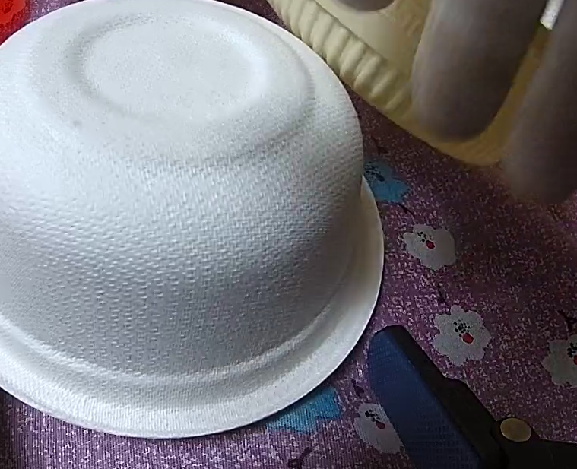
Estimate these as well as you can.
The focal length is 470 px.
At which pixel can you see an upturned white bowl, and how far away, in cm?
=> <155, 194>, 7.5 cm
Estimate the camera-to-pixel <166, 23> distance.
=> ~10.2 cm.
